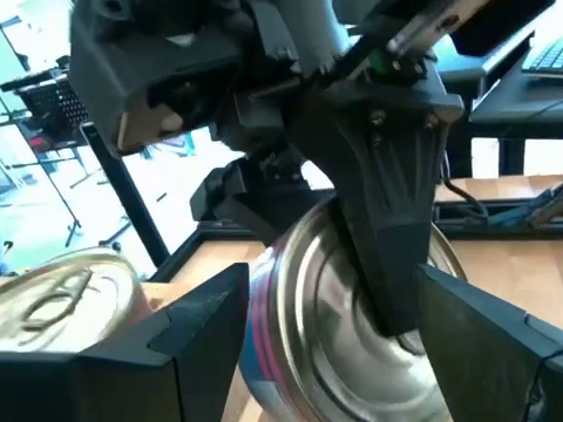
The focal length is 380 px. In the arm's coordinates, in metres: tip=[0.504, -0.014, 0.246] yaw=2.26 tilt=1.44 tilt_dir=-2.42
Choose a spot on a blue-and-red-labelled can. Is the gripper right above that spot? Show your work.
Blue-and-red-labelled can: pixel (330, 373)
Going straight down, the gripper lands at: (343, 327)
Error right in the image ~ -0.006 m
Error up in the image ~ -0.011 m
Image right, in the arm's axes = (cos(yaw), sin(yaw)) = (cos(2.26), sin(2.26)) = (-0.636, 0.772)
Image up, in the arm's axes = (-sin(yaw), cos(yaw)) = (-0.772, -0.636)
Move = error right * image right + error up * image up = -0.006 * (-0.636, 0.772) + (-0.011) * (-0.772, -0.636) = (0.012, 0.002) m
New position = tip + move = (0.504, -0.014) + (0.012, 0.002) = (0.516, -0.012) m
Length of the move = sqrt(0.012**2 + 0.002**2) = 0.012 m
Lined up (within 0.02 m)? 0.012 < 0.02, so yes
